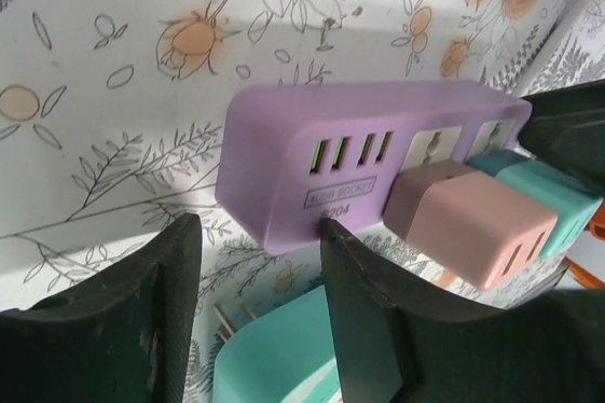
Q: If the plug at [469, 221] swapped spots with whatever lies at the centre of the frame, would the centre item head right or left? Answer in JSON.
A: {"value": "right"}
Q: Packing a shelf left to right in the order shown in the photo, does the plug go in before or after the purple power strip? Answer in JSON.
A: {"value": "after"}
